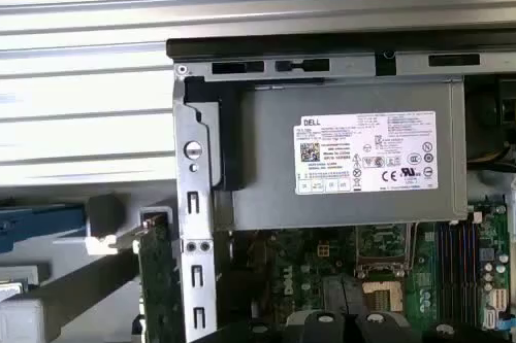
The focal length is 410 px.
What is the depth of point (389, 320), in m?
0.12
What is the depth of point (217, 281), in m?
0.21
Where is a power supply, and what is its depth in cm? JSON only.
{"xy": [344, 155], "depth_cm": 22.2}
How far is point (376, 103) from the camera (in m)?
0.22
